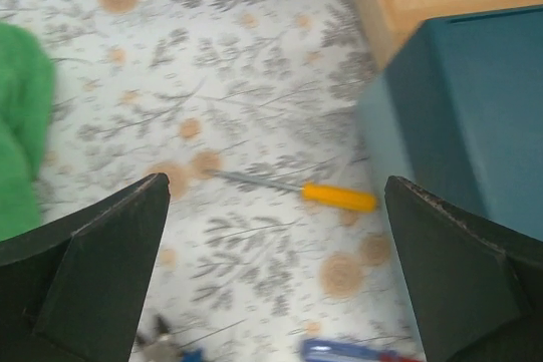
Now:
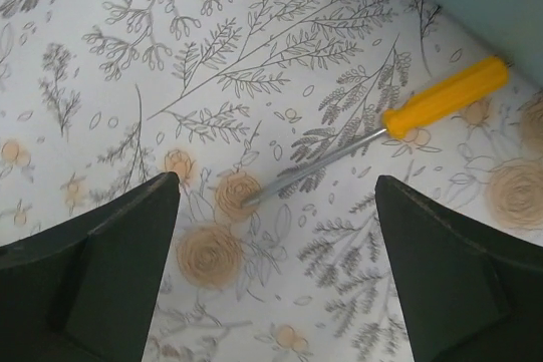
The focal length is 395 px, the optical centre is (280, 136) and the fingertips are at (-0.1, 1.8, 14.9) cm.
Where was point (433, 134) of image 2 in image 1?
[321, 212]
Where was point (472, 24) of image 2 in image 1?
[373, 174]
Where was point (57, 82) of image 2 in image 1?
[169, 45]
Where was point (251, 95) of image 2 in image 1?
[253, 125]
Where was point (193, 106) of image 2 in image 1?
[222, 108]
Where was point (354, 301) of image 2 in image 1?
[217, 265]
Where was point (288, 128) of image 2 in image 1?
[257, 154]
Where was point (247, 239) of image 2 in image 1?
[192, 189]
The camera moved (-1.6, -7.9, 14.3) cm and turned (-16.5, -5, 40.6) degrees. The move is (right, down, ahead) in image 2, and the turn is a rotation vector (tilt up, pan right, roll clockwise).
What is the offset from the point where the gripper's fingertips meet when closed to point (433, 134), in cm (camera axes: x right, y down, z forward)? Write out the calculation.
Same point in image 1: (321, 212)
Lens distortion: small
Corrected for the turn = (321, 212) rotated by (16.5, 5, -40.6) degrees = (355, 49)
Parallax in y = 49 − 134 = -85 px
Pixels from centre = 49 − 136 = -87 px
Depth = (focal length × move down − pixels from centre × move ahead) / parallax = (395 × (-7.9) − (-87) × 14.3) / (-85) = (-3120.5 − (-1244.1)) / (-85) = -1876.4 / (-85) = 22.1 cm
Right of the camera = (x − centre x) × depth / focal length = (433 − 280) × 22.1 / 395 = 8.6 cm
Down from the camera = (y − centre y) × depth / focal length = (134 − 136) × 22.1 / 395 = -0.1 cm
Offset = (right, down, depth) − fingertips = (8.6, -0.1, 22.1) − (-0.1, 1.8, 14.9) = (8.7, -1.9, 7.2) cm
Would closing now pinch that exact spot? no
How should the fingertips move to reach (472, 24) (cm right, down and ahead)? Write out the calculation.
Same point in image 1: (373, 174)
Lens distortion: small
Corrected for the turn = (373, 174) rotated by (16.5, 5, -40.6) degrees = (374, -19)
Parallax in x = 374 − 472 = -98 px
Pixels from centre = 374 − 280 = 94 px
Depth = (focal length × move right − pixels from centre × move ahead) / parallax = (395 × (-1.6) − 94 × 14.3) / (-98) = (-632 − 1344.2) / (-98) = -1976.2 / (-98) = 20.2 cm
Right of the camera = (x − centre x) × depth / focal length = (472 − 280) × 20.2 / 395 = 9.8 cm
Down from the camera = (y − centre y) × depth / focal length = (24 − 136) × 20.2 / 395 = -5.7 cm
Offset = (right, down, depth) − fingertips = (9.8, -5.7, 20.2) − (-0.1, 1.8, 14.9) = (9.9, -7.5, 5.3) cm
Would closing now pinch that exact spot? no
